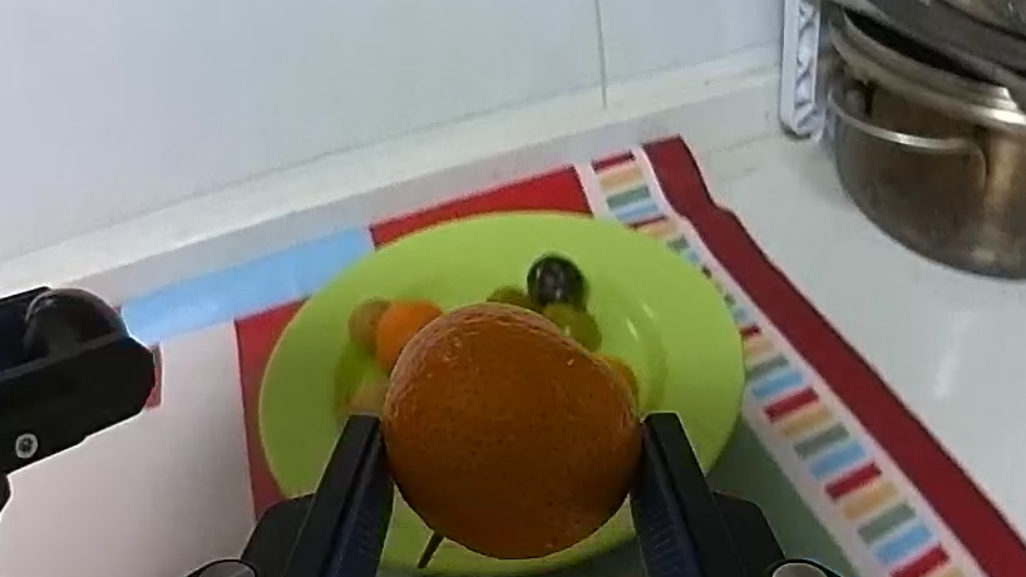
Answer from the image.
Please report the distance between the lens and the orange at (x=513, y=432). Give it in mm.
99 millimeters
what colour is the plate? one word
Green
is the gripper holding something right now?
Yes, it has a round fruit between its fingers.
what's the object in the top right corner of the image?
a metal cooking pot
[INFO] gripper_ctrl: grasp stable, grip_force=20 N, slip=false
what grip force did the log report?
20 N
